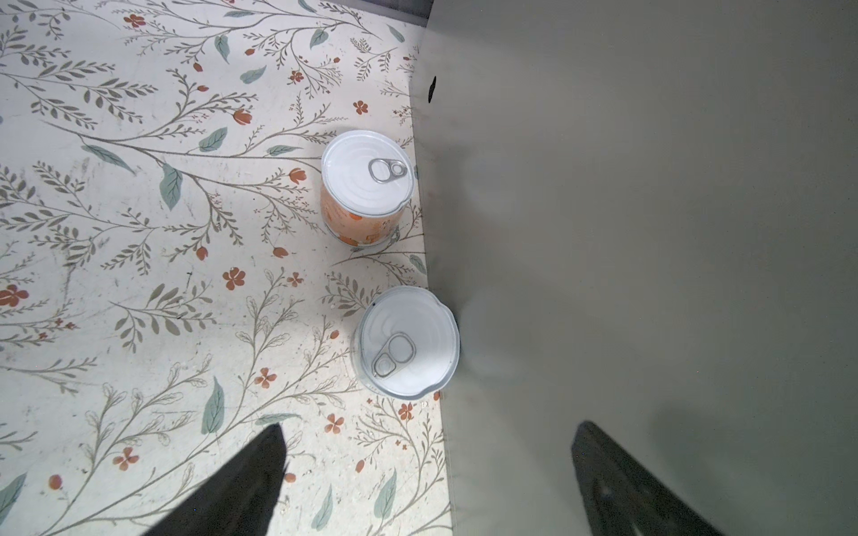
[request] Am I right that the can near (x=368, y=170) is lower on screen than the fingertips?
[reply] no
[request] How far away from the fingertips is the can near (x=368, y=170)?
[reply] 20.3 centimeters
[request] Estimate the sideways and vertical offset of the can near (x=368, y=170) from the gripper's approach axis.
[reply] 4.7 centimeters to the left and 4.5 centimeters up
